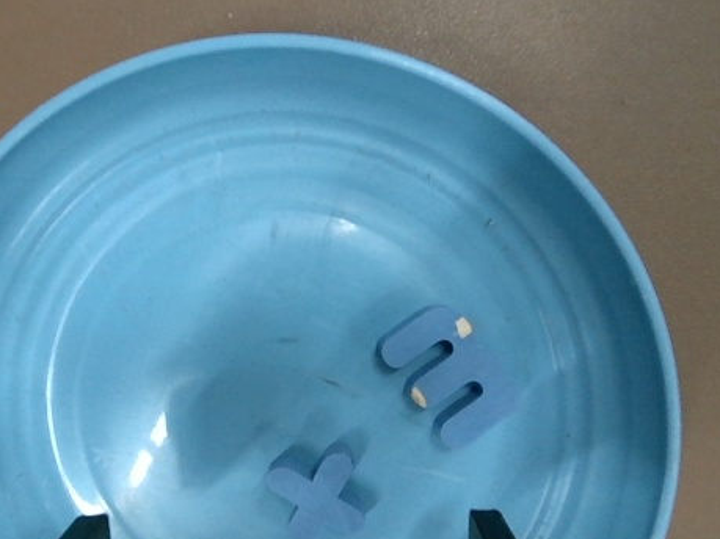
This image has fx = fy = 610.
the blue plate at (13, 235) observed depth (meters) ... 0.155
distance camera to the spot at pixel (286, 207) (meters) ... 0.166
farther target (the spot at pixel (416, 403), the spot at pixel (361, 49)) ... spot at pixel (416, 403)
